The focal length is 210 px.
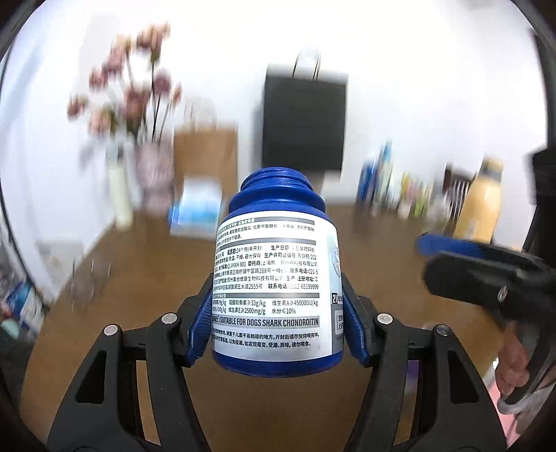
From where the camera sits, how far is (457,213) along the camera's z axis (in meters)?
0.907

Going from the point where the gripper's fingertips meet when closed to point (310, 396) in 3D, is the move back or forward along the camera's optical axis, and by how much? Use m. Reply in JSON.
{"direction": "forward", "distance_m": 0.065}

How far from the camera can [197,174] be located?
0.649 metres

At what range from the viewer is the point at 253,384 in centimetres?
20.9

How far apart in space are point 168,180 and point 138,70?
43.1cm

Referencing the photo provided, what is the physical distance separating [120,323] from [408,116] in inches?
47.23

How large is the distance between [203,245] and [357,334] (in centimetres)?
47.4

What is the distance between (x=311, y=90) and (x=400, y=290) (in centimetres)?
58.5

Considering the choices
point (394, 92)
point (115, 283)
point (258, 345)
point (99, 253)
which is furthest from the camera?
point (394, 92)

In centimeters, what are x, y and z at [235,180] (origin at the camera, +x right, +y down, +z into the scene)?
(-13.3, -13.4, 68.9)

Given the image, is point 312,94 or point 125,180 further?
point 312,94

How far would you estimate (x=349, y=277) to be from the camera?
42.2 cm

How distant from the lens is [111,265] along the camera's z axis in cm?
37.4

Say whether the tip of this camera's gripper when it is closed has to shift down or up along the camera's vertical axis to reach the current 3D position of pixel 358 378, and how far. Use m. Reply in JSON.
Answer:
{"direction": "down", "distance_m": 0.177}

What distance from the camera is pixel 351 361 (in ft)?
0.795

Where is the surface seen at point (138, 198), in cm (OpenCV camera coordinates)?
(-49.7, -8.0, 65.4)

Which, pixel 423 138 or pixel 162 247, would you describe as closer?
pixel 162 247

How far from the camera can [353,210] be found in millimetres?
790

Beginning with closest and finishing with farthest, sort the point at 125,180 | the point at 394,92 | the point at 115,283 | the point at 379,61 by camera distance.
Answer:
the point at 115,283 < the point at 125,180 < the point at 379,61 < the point at 394,92

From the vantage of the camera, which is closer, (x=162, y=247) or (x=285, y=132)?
(x=162, y=247)

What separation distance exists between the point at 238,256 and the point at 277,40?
0.792m

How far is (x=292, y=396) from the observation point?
19.5cm

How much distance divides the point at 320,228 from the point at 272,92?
587mm

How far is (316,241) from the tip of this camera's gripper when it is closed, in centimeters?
4.9

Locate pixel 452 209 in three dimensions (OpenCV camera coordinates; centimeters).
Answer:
(97.4, -6.3, 88.8)

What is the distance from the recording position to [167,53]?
0.488m

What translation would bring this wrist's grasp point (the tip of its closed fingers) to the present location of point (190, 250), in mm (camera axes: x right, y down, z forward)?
(-202, 34, 343)
